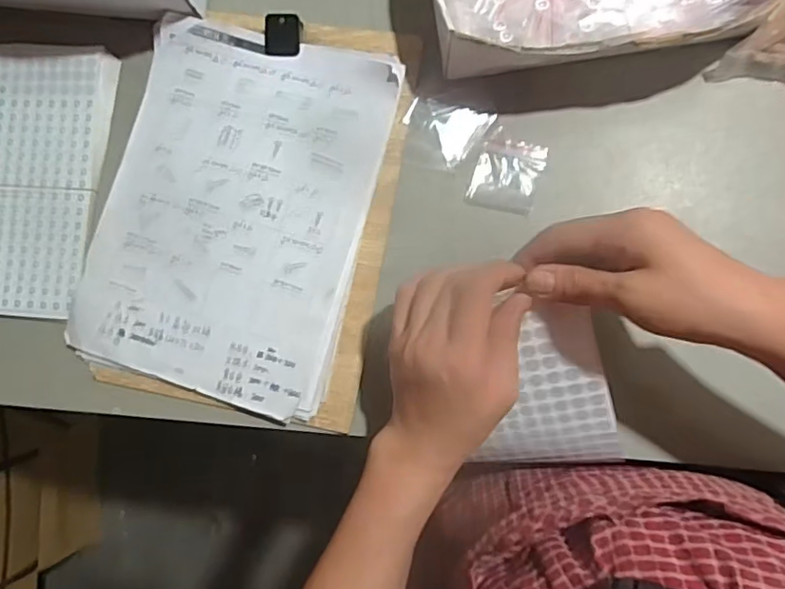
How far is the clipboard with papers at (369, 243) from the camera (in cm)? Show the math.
Edge pixels: (301, 21), (227, 410)
Physical size ≈ 32.0 cm
Apparent size = √((301 - 227)² + (410 - 21)²) = 396 px
Focal length ≈ 580 px
Distance from the camera = focal length · physical size / apparent size = 580 · 32.0 / 396 = 46.9 cm
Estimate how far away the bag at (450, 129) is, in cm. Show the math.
Edge pixels: (402, 121), (484, 140)
Physical size ≈ 6.6 cm
Apparent size = √((484 - 402)² + (140 - 121)²) = 84 px
Distance from the camera = focal length · physical size / apparent size = 580 · 6.6 / 84 = 45.6 cm
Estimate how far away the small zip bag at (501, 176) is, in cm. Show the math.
Edge pixels: (517, 140), (495, 210)
Physical size ≈ 5.8 cm
Apparent size = √((517 - 495)² + (210 - 140)²) = 73 px
Distance from the camera = focal length · physical size / apparent size = 580 · 5.8 / 73 = 46.1 cm
